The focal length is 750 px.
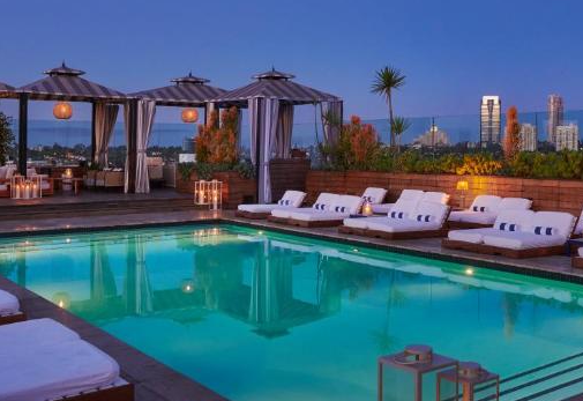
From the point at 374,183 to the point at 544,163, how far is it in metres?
3.21

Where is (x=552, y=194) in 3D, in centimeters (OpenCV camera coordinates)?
(382, -9, 1090)

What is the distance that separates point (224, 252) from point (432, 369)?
24.8 ft

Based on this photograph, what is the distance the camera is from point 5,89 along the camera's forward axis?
15452mm

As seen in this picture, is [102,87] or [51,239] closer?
[51,239]

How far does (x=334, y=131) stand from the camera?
51.1 ft

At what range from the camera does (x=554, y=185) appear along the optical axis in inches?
428

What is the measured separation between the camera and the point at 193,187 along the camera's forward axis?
15.3 m

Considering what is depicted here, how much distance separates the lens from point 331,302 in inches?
294

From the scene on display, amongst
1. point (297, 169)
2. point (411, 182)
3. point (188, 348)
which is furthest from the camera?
point (297, 169)

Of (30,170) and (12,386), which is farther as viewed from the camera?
(30,170)

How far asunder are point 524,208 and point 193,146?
349 inches

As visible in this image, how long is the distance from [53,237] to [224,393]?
6.96 m

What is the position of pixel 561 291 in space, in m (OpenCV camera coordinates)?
(2.80, 0.94, 7.72)

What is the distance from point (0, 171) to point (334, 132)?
6.82 metres

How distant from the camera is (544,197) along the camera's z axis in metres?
11.0

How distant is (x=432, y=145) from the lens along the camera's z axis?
47.8 feet

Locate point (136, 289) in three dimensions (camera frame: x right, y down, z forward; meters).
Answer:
(-1.63, 0.94, 8.02)

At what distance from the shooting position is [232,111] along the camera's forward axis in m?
17.8

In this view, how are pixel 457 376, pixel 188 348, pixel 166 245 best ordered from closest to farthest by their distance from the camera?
pixel 457 376 < pixel 188 348 < pixel 166 245

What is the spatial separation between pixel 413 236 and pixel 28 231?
5558 mm

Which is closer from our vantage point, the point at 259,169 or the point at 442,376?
the point at 442,376

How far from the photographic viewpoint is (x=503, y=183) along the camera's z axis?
11.5 m
